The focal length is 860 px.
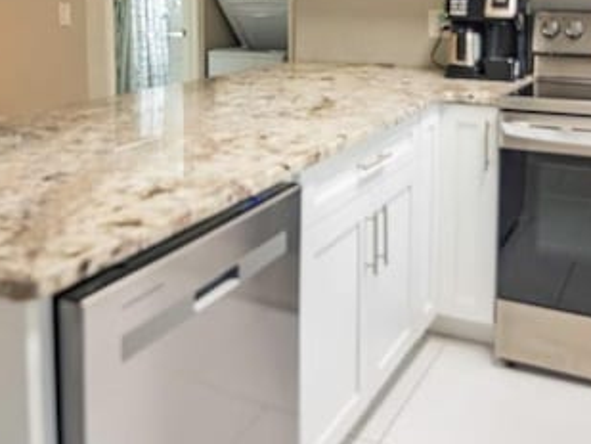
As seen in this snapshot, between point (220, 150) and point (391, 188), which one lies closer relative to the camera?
point (220, 150)

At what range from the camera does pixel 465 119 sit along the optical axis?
291 cm

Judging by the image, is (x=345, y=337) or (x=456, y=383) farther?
(x=456, y=383)

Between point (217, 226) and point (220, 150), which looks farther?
point (220, 150)

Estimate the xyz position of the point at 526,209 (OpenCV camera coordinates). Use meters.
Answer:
(0.74, -0.04, 2.83)

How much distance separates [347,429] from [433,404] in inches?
20.2

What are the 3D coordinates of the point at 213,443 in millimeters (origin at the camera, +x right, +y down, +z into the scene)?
(-151, 400, 1596)

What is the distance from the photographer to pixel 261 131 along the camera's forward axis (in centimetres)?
208

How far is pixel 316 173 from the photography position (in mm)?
1940

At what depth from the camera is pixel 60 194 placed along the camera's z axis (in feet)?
4.78

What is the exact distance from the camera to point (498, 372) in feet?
9.76

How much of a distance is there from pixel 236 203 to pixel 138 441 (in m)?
0.45

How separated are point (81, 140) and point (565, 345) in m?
1.76

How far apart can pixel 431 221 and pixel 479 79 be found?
1.90 feet

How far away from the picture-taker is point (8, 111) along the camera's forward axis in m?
5.07

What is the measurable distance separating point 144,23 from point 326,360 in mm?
5279

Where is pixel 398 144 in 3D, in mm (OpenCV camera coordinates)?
(306, -233, 2579)

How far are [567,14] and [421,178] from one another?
929 millimetres

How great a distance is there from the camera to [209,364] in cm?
154

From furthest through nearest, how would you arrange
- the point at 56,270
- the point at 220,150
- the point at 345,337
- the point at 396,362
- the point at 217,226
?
the point at 396,362 → the point at 345,337 → the point at 220,150 → the point at 217,226 → the point at 56,270

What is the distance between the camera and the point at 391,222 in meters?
2.57

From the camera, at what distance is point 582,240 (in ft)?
9.11

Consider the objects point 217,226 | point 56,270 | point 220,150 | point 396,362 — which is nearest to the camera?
point 56,270
